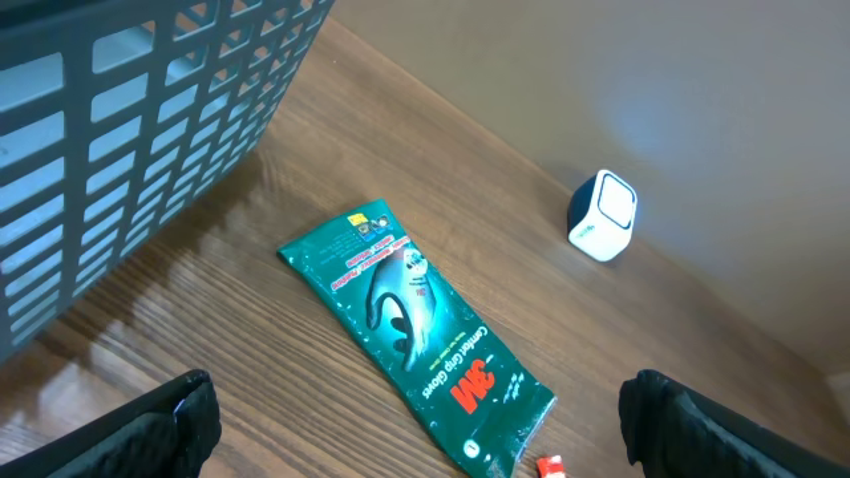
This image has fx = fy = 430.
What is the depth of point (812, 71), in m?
0.59
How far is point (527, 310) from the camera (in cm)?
54.5
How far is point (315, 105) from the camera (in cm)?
55.4
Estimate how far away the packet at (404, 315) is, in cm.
41.7
